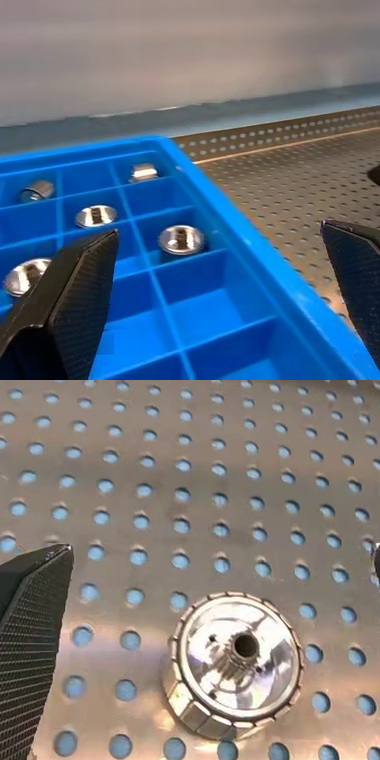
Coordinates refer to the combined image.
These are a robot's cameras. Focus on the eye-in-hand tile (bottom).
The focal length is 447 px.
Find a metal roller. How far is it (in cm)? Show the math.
Location: (235, 661)
Endpoints: (171, 656), (299, 679)
Size in pixels = sqrt((299 - 171)**2 + (679 - 656)**2) = 130 px
True size ~ 4.3 cm
Depth = focal length * true size / size in pixels = 447 * 4.3 / 130 = 14.8 cm
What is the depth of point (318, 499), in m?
0.243
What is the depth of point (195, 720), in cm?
15.7
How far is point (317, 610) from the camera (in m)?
0.205
